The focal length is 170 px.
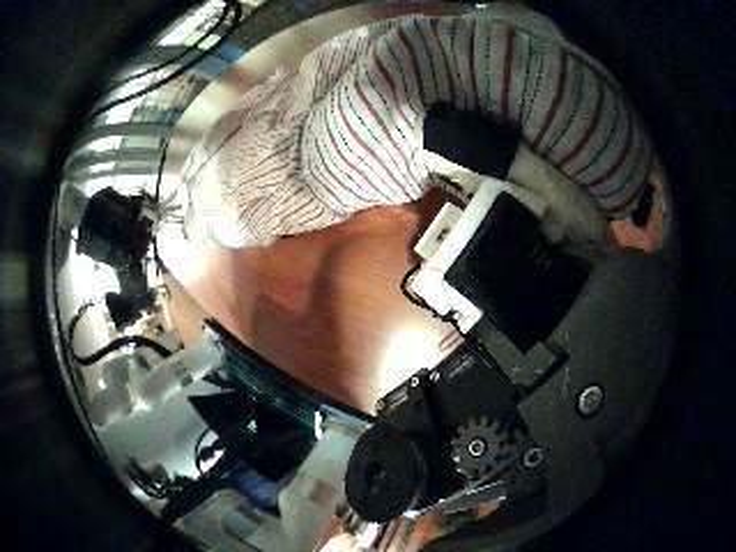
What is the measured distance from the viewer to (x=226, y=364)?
395 mm

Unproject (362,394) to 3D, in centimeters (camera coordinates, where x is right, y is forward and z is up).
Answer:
(0.0, 16.8, -13.7)

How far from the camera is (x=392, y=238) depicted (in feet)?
0.421

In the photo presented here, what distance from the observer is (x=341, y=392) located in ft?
0.586

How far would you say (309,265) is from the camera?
0.160 metres

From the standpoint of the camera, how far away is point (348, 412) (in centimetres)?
26.3

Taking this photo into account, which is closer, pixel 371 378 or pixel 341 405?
pixel 371 378

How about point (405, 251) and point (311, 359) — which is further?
point (311, 359)

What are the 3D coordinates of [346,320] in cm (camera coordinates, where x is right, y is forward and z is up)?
(-1.5, 15.7, -4.6)

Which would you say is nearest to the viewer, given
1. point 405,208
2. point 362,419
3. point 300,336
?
point 405,208

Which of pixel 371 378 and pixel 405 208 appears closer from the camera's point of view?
pixel 405 208

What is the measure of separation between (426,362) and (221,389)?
2.238ft

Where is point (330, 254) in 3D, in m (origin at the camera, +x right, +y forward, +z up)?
(-0.028, 0.150, 0.015)

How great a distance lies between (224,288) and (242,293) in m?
0.057

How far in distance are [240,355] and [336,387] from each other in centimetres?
33.9

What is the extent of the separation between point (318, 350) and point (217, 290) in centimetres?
21.8

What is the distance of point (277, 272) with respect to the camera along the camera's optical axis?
6.98 inches

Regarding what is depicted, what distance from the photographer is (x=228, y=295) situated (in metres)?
0.227

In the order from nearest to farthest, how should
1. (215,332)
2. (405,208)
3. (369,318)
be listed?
(405,208) → (369,318) → (215,332)

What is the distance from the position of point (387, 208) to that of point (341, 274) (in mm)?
67

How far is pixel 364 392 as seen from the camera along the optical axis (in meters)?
0.166

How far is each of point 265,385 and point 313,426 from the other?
0.153m

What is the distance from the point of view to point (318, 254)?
0.505ft
